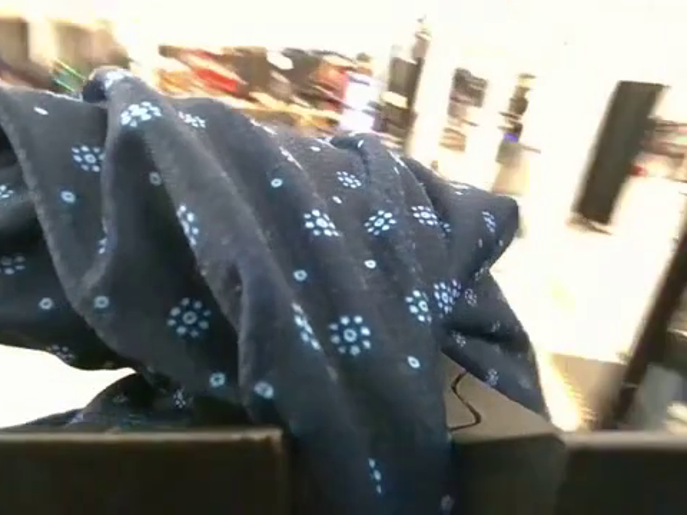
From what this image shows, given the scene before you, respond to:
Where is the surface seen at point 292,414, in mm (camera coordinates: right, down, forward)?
(-7, 20, 58)

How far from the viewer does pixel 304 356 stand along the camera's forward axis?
0.06 meters

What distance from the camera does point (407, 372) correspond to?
6.6 cm

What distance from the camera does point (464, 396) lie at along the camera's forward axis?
69mm

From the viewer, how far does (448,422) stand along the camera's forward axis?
0.06m

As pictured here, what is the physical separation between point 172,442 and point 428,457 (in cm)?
3.8

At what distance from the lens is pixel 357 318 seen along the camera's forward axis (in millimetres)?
68

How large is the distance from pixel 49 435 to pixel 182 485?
1.1 cm

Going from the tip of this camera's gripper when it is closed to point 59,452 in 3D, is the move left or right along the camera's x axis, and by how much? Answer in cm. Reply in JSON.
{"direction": "left", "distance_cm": 2.2}

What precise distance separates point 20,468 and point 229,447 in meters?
0.02

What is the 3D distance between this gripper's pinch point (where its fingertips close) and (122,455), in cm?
7.8

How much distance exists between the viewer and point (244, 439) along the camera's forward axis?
3.5 cm

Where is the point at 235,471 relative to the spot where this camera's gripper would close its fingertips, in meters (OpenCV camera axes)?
(-0.009, -0.004, -0.075)

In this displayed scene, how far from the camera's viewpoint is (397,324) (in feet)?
0.24

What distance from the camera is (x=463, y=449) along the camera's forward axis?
0.05 meters

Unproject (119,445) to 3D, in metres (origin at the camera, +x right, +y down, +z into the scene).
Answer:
(-0.017, 0.014, 0.033)

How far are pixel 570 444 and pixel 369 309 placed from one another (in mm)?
37

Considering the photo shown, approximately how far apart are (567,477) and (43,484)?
0.04m

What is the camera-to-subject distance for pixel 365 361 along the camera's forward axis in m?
0.07

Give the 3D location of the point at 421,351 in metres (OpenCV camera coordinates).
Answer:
(0.012, 0.014, 0.071)
